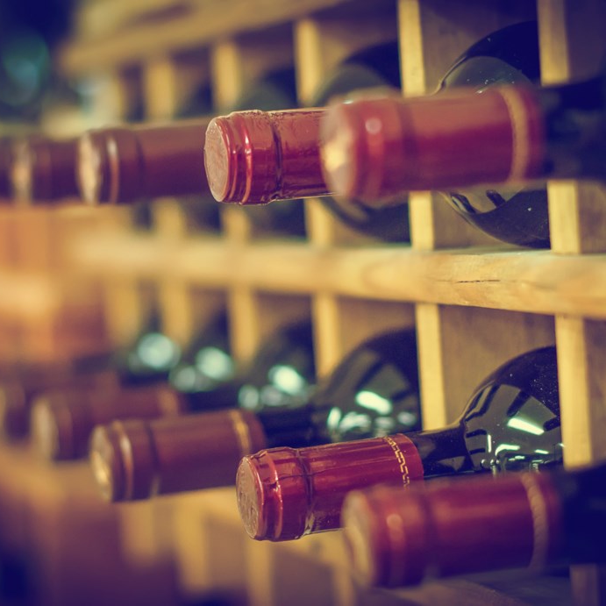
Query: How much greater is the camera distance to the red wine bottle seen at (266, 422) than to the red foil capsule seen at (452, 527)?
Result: around 15 cm
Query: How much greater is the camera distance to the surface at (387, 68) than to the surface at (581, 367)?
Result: around 13 cm
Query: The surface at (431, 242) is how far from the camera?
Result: around 57 cm
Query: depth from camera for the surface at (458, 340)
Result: around 57 cm
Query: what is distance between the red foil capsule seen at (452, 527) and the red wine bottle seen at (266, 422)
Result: around 16 cm
